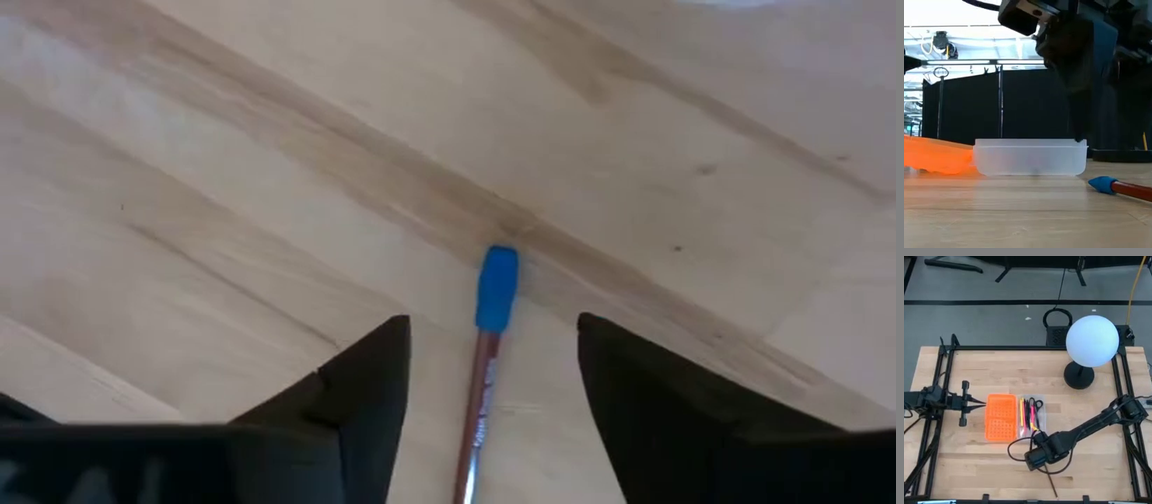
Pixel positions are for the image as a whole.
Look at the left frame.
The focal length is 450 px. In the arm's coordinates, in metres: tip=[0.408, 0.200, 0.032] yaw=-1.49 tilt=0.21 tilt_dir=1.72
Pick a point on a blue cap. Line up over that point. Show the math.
Blue cap: at (499, 286)
Spot straight below the gripper: (504, 287)
Error right in the image ≈ -0.002 m
Error up in the image ≈ 0.001 m
Image right, in the arm's axes = (cos(yaw), sin(yaw)) = (cos(-1.49), sin(-1.49)) = (0.081, -0.997)
Image up, in the arm's axes = (-sin(yaw), cos(yaw)) = (0.997, 0.081)
Move = error right × image right + error up × image up = -0.002 × (0.081, -0.997) + 0.001 × (0.997, 0.081) = (0.001, 0.002) m
Target = tip + move = (0.408, 0.200) + (0.001, 0.002) = (0.409, 0.202) m
Length of the move = √(0.001² + 0.002²) = 0.002 m
Lined up already (within 0.02 m)? 0.002 < 0.02, so yes
